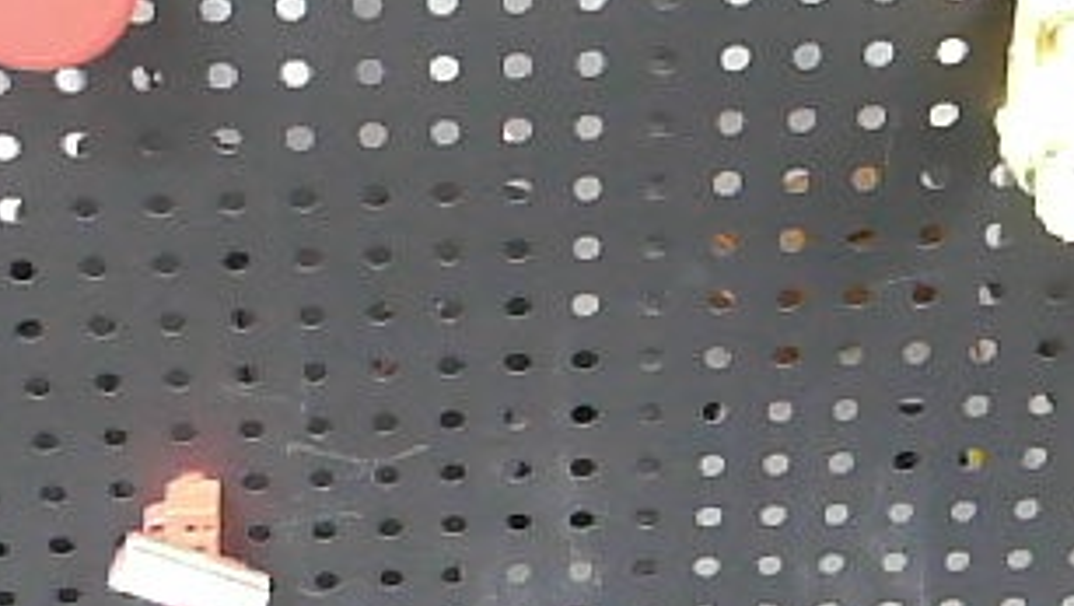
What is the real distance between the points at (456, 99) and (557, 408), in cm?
8.6
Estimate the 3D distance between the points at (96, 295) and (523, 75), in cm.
10.9
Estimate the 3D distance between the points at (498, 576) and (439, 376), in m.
0.062
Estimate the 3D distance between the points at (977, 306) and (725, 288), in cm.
6.1
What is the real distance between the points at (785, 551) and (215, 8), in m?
0.200
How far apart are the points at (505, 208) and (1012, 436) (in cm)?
14.1
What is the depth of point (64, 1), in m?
0.330
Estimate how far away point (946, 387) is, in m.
0.413
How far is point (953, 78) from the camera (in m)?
0.377
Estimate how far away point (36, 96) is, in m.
0.365
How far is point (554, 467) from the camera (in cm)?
41.9
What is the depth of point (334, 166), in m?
0.380
